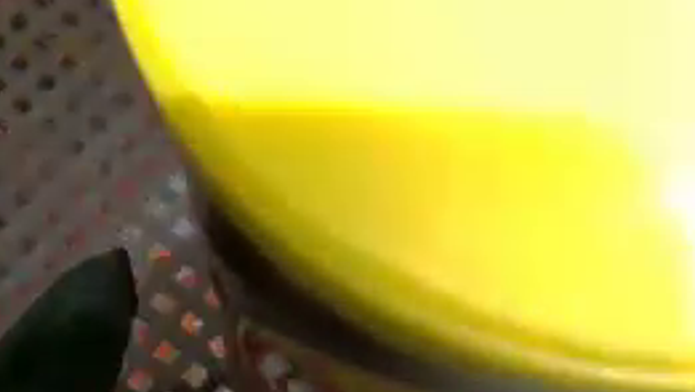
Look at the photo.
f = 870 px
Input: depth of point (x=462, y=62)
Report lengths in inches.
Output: about 2.3 in
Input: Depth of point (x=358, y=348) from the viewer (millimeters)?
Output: about 63 mm
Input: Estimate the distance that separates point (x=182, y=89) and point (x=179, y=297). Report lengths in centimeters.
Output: about 20.6 cm
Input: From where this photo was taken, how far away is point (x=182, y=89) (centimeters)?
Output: about 5.8 cm
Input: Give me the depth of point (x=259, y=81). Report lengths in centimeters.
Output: about 5.8 cm
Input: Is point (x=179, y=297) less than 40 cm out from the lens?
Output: yes
